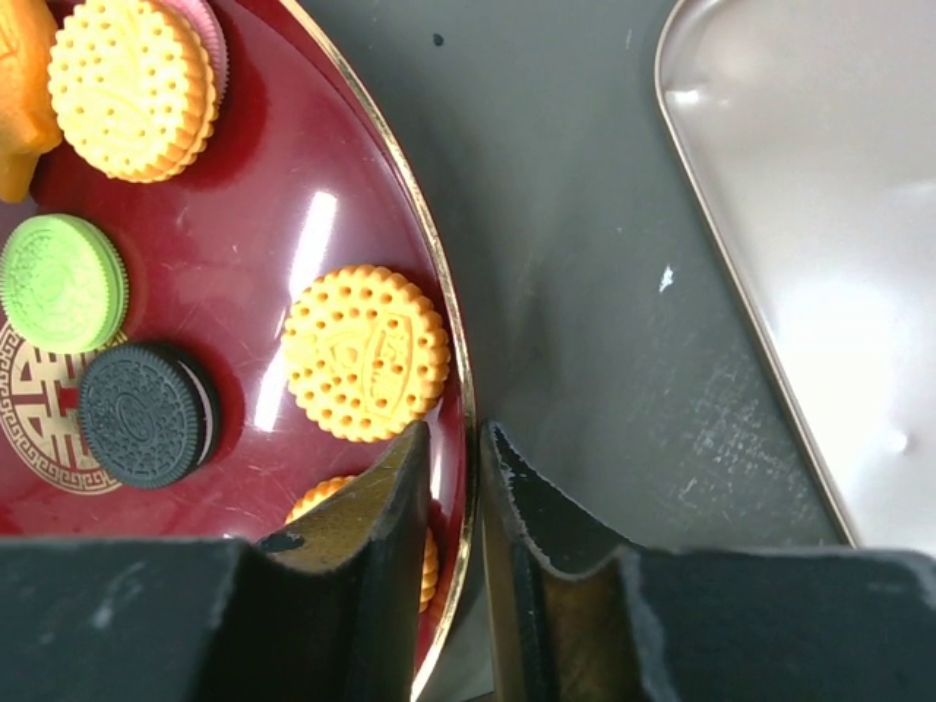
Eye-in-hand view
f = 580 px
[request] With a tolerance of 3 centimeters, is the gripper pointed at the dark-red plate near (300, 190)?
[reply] no
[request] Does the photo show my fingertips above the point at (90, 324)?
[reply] no
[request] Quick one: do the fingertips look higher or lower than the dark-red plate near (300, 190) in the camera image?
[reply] lower
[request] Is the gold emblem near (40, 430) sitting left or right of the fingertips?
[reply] left
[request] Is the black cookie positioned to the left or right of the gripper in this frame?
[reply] left
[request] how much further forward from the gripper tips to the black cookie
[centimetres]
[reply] about 1.9 centimeters
